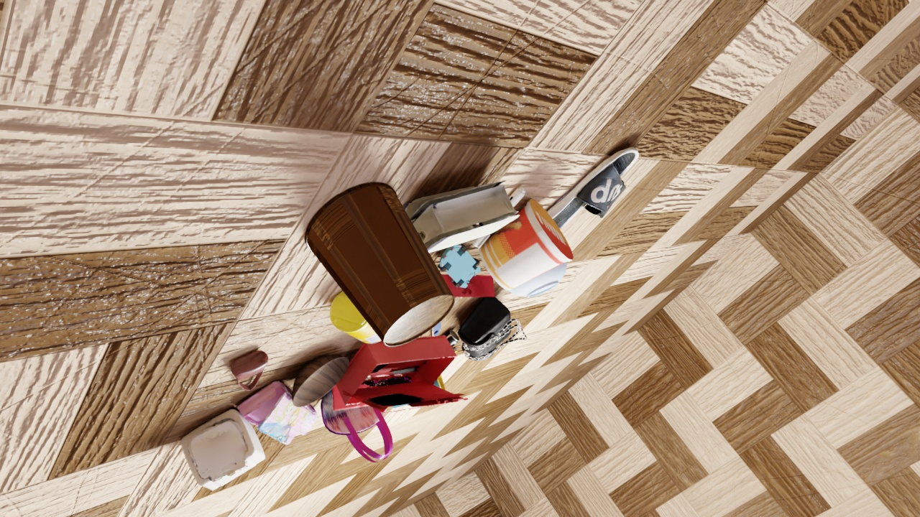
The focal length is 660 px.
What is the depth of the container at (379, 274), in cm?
81.5
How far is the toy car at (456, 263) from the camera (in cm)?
112.0
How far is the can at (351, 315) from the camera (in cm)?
102.5
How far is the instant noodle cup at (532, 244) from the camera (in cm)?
113.5
